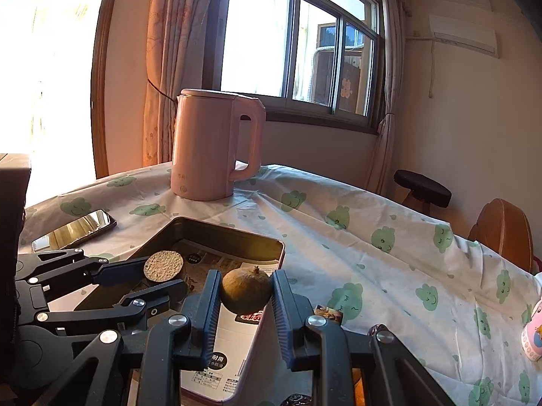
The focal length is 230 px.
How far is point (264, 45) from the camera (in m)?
1.150
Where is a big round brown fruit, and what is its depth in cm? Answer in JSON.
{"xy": [246, 289], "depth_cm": 10.3}
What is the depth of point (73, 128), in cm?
80.3
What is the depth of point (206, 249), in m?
0.312
